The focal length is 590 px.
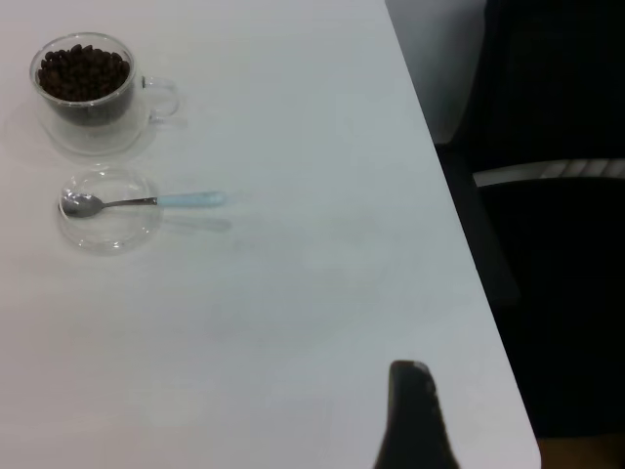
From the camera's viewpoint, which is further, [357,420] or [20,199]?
[20,199]

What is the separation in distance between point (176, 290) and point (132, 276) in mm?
39

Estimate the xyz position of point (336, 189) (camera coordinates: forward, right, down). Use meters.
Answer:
(0.570, 0.028, -0.049)

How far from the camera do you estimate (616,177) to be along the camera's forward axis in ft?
3.100

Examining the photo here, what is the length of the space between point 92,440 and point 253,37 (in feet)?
1.462

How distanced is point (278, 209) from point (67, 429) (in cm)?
25.0

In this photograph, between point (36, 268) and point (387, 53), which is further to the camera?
point (387, 53)

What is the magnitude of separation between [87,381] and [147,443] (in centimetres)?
6.7

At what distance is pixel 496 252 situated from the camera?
73.5cm

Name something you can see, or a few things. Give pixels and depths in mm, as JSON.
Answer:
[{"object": "dark chair", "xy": [547, 194], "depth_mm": 916}]

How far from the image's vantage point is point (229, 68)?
24.99 inches

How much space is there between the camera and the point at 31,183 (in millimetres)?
536

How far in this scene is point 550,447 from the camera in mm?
1023

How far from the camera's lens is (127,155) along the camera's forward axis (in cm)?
56.3

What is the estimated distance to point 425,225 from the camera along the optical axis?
55.9cm

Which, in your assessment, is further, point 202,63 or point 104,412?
point 202,63

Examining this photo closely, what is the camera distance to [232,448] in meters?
0.440

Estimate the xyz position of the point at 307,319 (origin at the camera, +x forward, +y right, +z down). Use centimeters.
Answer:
(49.8, 0.0, 6.7)
